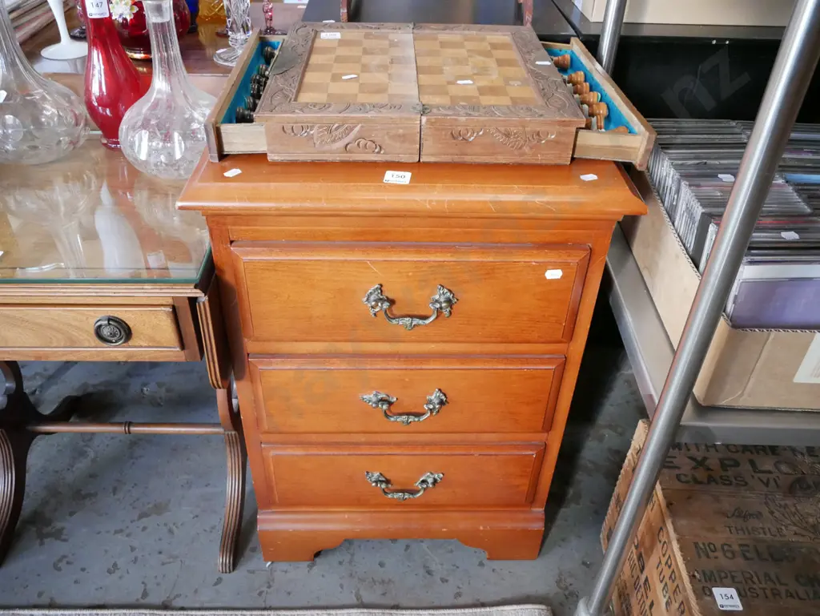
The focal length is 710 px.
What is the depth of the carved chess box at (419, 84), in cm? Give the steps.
Edge pixels: (256, 110), (583, 114)
Physical size ≈ 43.3 cm
Size in the image = sqrt((583 - 256)^2 + (114 - 110)^2) = 327 px
Depth = focal length * physical size / size in the image = 710 * 43.3 / 327 = 94.0 cm
